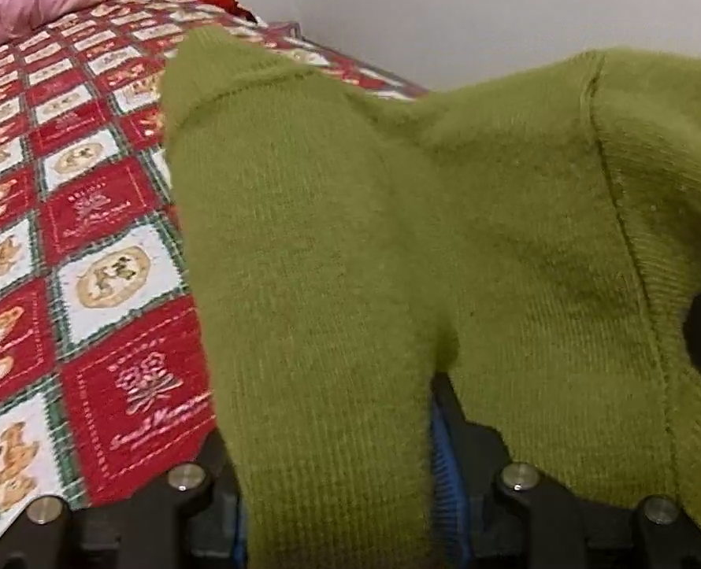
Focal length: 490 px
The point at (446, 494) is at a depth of 0.076 meters.
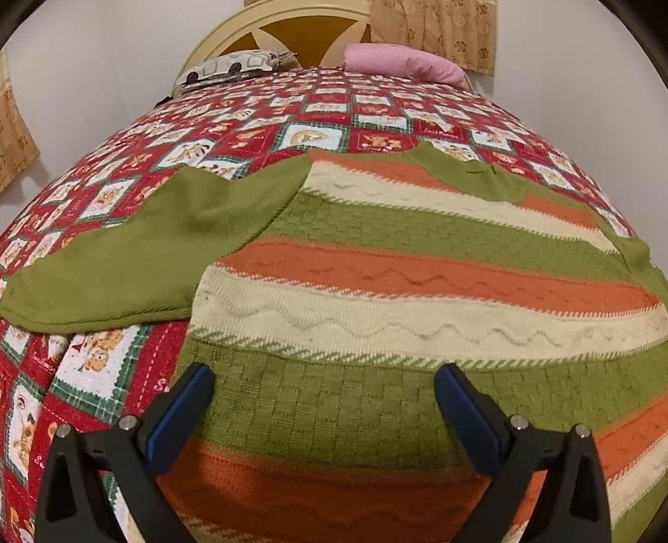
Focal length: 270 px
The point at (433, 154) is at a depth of 0.262 meters.
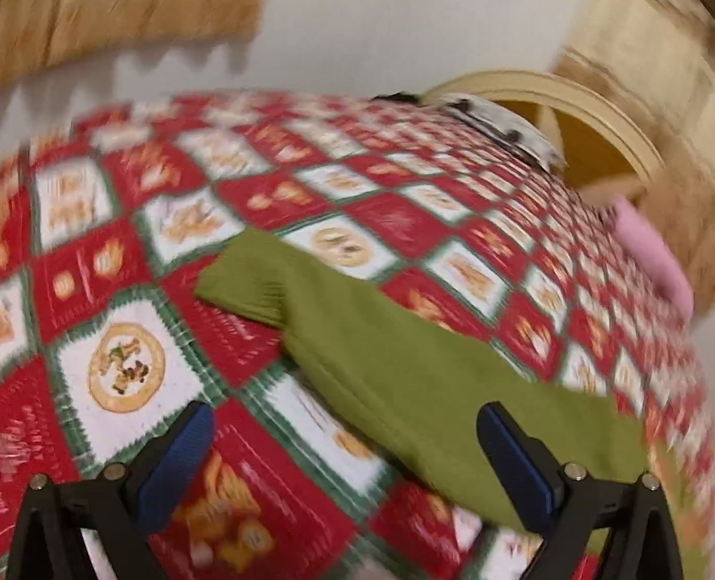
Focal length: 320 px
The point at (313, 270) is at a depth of 0.224 meters.
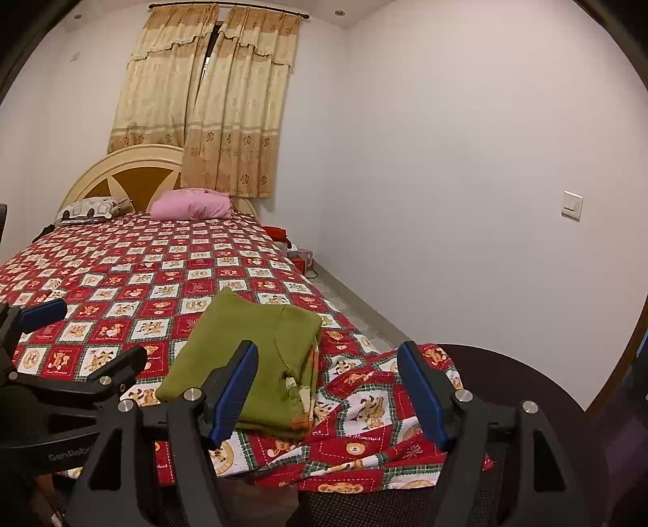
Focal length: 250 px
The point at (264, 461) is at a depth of 0.238 meters.
